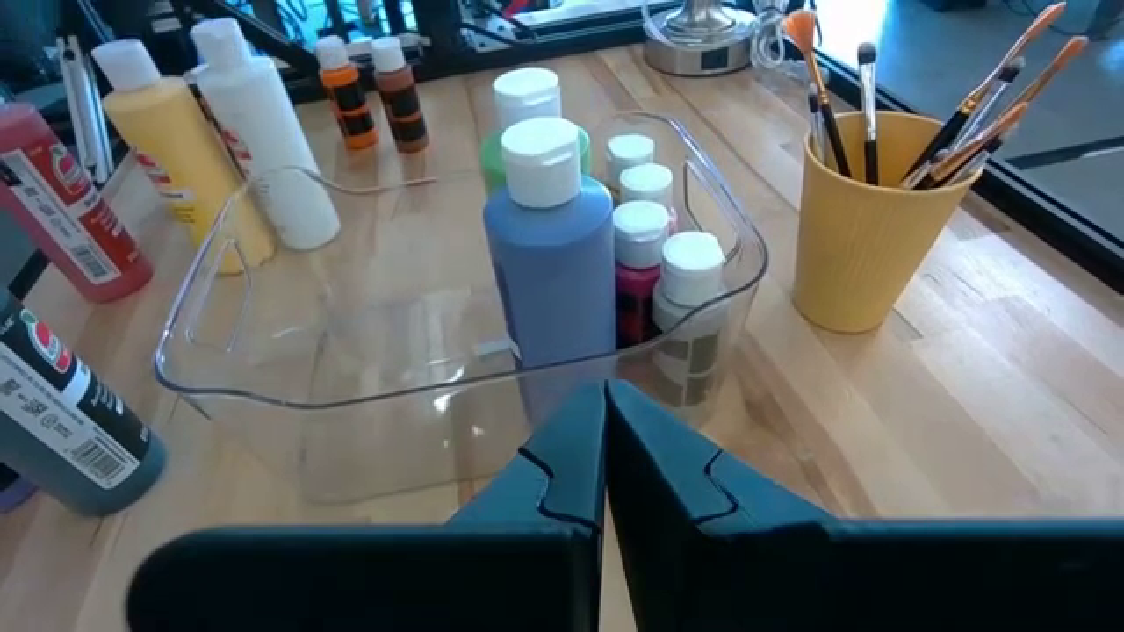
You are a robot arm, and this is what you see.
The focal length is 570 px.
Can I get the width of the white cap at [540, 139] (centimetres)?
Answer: Around 2.5cm.
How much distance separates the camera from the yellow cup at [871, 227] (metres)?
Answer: Around 0.277m.
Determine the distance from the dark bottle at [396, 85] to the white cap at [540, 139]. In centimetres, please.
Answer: Around 38.3cm.
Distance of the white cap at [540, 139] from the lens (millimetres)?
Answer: Around 194mm.
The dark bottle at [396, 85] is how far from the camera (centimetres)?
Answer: Around 51.8cm.
